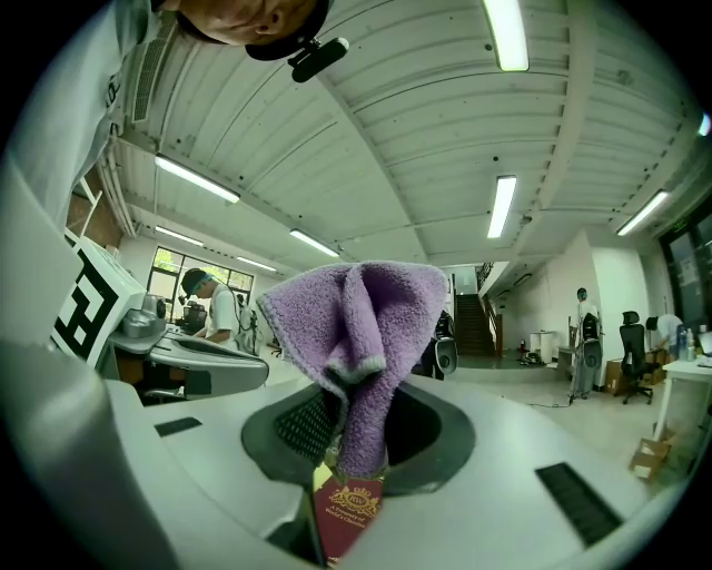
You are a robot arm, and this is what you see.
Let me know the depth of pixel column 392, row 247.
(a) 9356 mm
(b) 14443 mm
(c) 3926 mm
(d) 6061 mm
(c) 3926 mm
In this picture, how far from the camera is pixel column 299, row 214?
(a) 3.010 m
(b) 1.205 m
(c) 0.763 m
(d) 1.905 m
(a) 3.010 m
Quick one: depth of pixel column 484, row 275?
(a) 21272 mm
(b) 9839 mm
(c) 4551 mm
(c) 4551 mm
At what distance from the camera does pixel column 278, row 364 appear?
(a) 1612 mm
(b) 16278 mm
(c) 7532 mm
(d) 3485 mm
(d) 3485 mm
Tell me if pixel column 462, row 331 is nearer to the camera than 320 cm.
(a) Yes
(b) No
(b) No
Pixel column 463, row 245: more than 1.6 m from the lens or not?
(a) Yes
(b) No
(a) Yes
